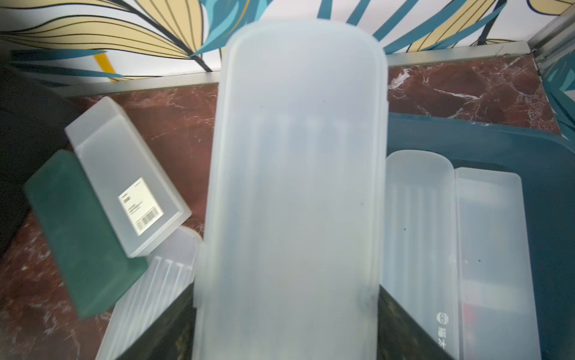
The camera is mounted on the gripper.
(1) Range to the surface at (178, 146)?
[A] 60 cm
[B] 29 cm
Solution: [B] 29 cm
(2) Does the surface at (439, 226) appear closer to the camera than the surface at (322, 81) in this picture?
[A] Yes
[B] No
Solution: [B] No
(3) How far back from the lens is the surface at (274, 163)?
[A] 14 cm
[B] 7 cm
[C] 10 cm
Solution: [C] 10 cm
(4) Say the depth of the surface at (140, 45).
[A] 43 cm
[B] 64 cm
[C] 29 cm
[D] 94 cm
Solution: [C] 29 cm
